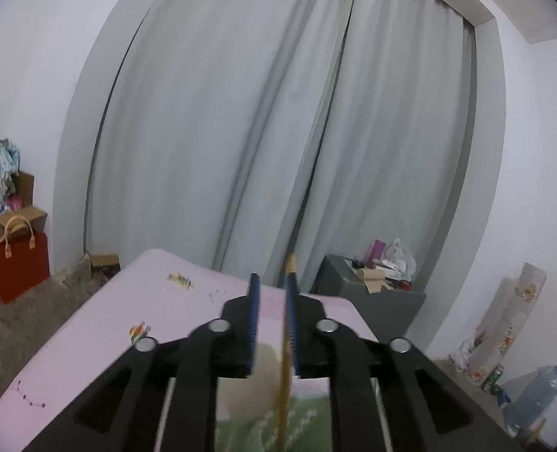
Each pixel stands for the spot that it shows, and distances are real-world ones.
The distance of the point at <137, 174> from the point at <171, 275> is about 26 inches.
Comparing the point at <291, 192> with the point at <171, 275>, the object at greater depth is the point at <291, 192>.
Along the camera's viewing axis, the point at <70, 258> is 36 inches out.
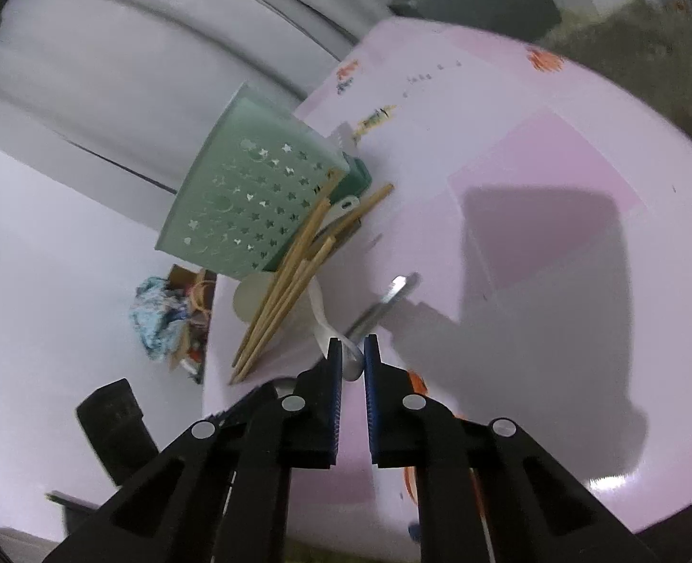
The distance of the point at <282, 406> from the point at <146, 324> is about 60 inches.
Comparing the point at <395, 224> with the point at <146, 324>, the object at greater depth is the point at <146, 324>.
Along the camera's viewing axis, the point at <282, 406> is 3 inches out.
